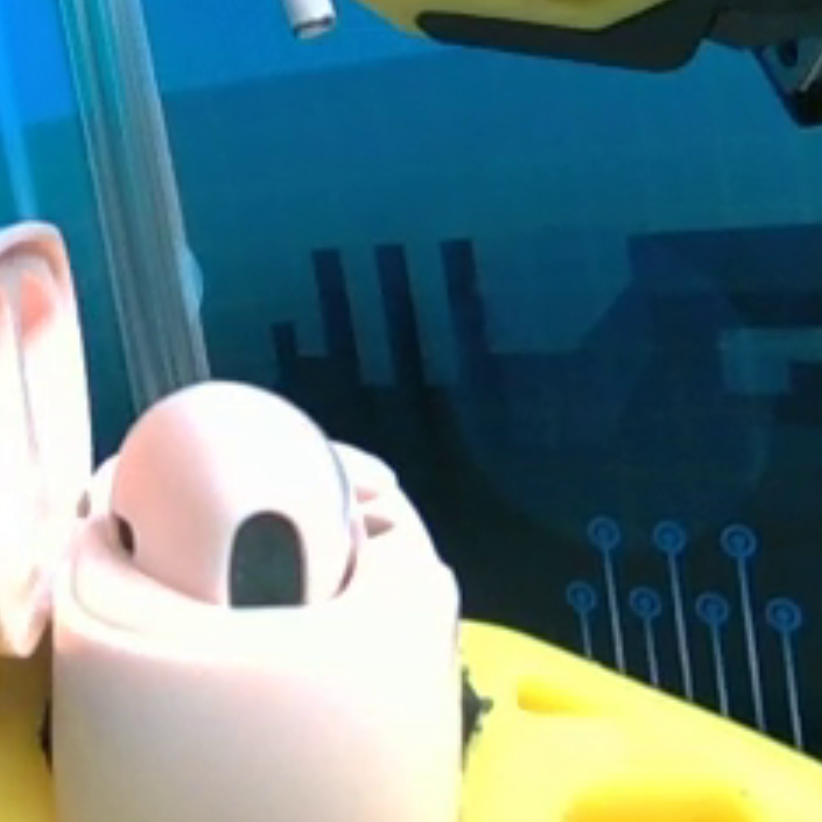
How wide does the pale earbud at pixel 232,501 measure, in mm? Digits only. Answer: 13
